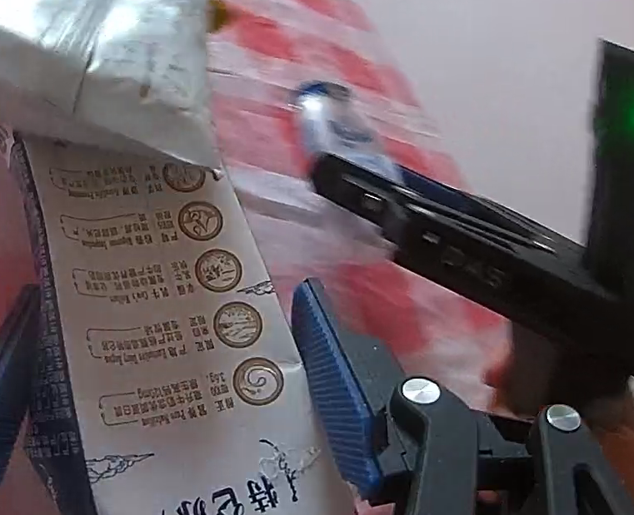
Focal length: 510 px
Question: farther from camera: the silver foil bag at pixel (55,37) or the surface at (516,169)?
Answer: surface at (516,169)

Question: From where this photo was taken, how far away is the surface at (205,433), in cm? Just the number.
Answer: 9.8

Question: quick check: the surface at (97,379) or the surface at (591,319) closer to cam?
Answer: surface at (97,379)

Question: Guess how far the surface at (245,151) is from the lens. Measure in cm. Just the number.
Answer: 26.3

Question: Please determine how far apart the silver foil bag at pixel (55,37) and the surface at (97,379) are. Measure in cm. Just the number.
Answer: 7.5

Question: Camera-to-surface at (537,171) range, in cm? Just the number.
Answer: 83.2

